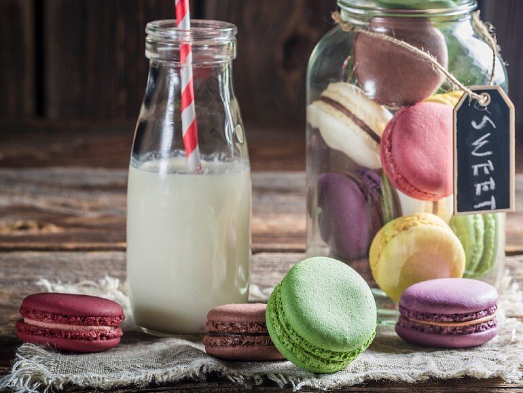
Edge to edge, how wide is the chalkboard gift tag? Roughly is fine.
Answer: 3 cm.
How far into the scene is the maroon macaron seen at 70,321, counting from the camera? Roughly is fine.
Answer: 68 cm.
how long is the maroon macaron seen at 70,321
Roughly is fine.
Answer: 5 cm.
